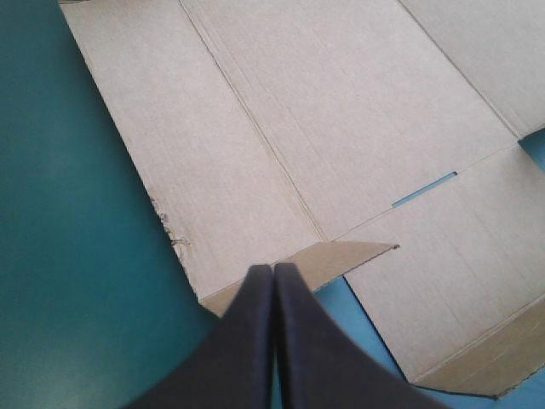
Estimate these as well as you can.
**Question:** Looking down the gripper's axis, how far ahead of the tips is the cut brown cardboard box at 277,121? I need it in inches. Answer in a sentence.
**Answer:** The gripper's remaining advance to be level with the cut brown cardboard box at 277,121 is 9.0in.

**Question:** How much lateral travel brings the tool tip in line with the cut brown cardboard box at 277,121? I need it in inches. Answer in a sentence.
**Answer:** The off-center distance of the cut brown cardboard box at 277,121 from the gripper centerline is 0.3in right.

